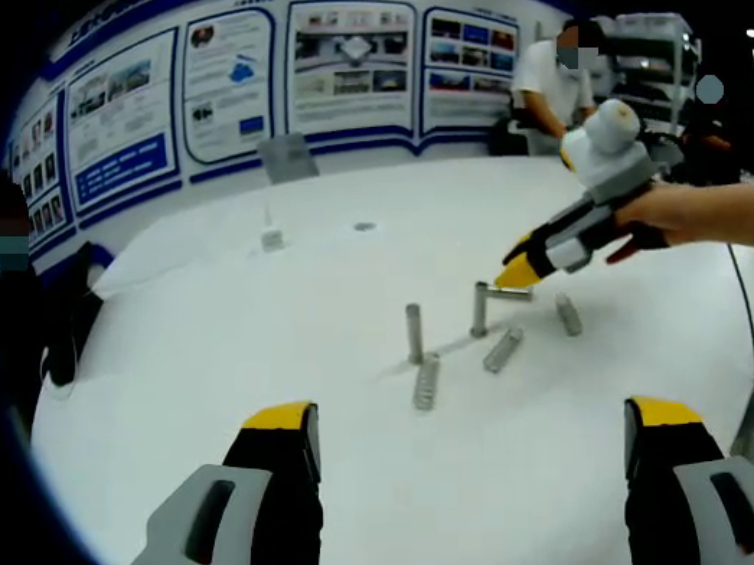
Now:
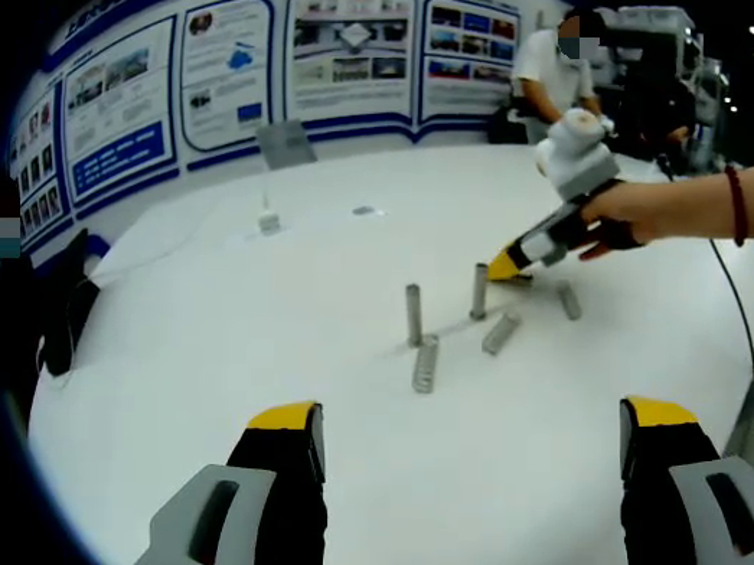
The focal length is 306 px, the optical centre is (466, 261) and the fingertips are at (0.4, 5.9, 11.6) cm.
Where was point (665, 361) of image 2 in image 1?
[668, 372]
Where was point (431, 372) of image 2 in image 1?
[432, 390]
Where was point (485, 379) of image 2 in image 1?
[486, 397]
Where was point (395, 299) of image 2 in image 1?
[395, 317]
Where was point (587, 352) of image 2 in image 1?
[590, 368]
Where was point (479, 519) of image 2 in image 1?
[480, 533]
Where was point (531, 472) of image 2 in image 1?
[533, 487]
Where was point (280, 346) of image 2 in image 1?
[281, 362]
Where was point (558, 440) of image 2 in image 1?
[560, 456]
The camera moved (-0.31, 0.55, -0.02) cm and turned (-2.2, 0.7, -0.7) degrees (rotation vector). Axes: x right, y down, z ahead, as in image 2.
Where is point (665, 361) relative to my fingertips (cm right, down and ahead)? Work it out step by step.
In image 1: (668, 372)
Lens distortion: too large to triangulate
Depth by eye ≈ 24.1 cm
Right of the camera ≈ 19.4 cm
Down from the camera ≈ 9.7 cm
Offset = (right, down, depth) - fingertips = (19.4, 9.7, 24.1) - (0.4, 5.9, 11.6) = (19.0, 3.8, 12.5) cm
If I closed now, would that point be between the fingertips? no
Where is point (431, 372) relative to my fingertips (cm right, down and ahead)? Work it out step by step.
In image 1: (432, 390)
Lens distortion: small
With the camera's turn undone = (432, 390) rotated by (2.2, -0.7, 0.7) degrees = (427, 376)
Shift in x = 427 - 431 = -4 px, too small to triangulate
Depth by eye ≈ 22.9 cm
Right of the camera ≈ -2.8 cm
Down from the camera ≈ 8.8 cm
Offset = (right, down, depth) - fingertips = (-2.8, 8.8, 22.9) - (0.4, 5.9, 11.6) = (-3.2, 2.9, 11.3) cm
If I closed now, would that point be between the fingertips? no
